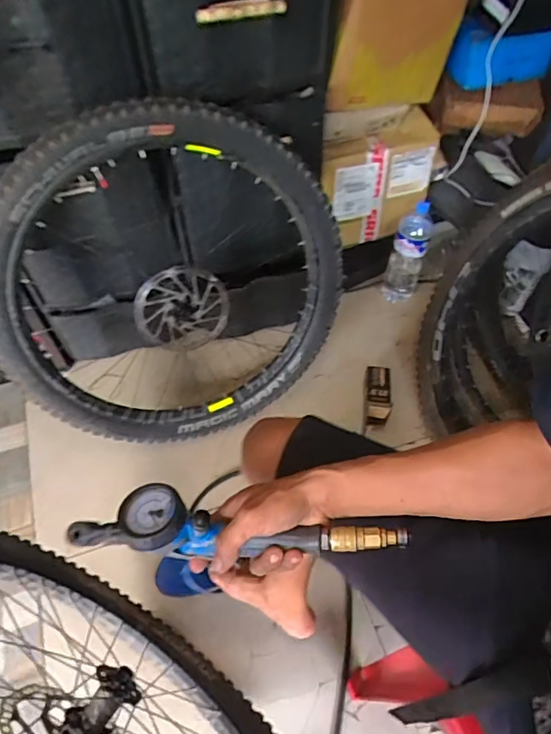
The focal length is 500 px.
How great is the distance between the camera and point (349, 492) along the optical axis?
0.475 m

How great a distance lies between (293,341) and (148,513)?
2.266 feet

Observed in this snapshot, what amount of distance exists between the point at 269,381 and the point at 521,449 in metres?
0.735

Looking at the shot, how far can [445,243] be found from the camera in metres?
1.478

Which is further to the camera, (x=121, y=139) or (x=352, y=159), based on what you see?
(x=352, y=159)

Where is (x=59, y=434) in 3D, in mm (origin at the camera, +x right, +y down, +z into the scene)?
(-484, 150, 1109)

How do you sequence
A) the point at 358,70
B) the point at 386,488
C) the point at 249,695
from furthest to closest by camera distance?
the point at 358,70, the point at 249,695, the point at 386,488

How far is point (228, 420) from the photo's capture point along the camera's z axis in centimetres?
114.2

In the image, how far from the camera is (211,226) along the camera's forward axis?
3.496 feet

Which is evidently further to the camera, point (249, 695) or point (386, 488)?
point (249, 695)

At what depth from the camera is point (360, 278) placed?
1438mm

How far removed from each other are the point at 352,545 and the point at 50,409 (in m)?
0.725

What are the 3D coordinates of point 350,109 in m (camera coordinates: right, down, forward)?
(0.155, -0.533, 1.023)

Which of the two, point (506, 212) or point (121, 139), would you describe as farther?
point (506, 212)

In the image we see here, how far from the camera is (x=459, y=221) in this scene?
4.330ft

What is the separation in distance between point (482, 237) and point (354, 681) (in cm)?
95.4

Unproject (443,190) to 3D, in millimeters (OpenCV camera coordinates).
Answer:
(420, -441, 1237)

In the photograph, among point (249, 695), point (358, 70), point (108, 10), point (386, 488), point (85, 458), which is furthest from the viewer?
point (85, 458)

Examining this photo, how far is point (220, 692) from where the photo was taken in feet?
2.719

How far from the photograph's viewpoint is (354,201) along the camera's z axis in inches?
46.14

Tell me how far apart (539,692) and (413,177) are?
41.51 inches

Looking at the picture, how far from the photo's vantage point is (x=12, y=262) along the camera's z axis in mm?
832

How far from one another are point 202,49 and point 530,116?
76.0cm
